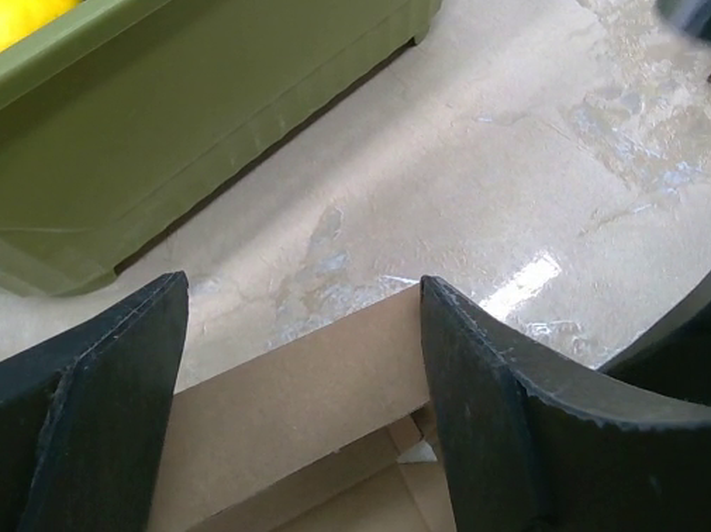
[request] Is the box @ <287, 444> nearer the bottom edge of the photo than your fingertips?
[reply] yes
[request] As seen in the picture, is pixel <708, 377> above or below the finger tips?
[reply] below
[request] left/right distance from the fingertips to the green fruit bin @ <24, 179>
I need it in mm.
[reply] 105 millimetres left
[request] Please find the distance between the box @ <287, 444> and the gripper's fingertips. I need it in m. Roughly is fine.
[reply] 0.04 metres
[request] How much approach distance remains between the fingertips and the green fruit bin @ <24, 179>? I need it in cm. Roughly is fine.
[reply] 6 centimetres
